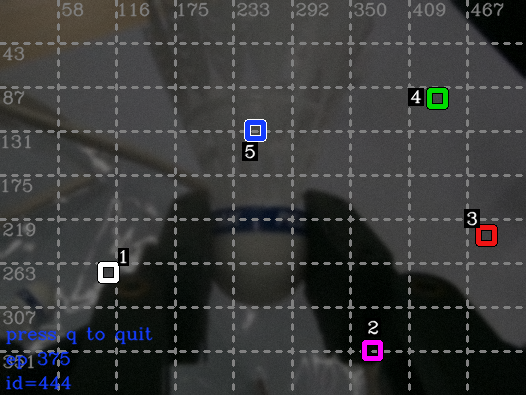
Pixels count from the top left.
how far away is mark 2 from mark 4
0.507 metres
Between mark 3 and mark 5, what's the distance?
0.454 metres
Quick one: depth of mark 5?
0.090 metres
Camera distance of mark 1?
0.314 metres
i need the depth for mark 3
0.466 metres
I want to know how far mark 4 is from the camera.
0.523 metres
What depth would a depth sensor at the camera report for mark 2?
0.082 metres
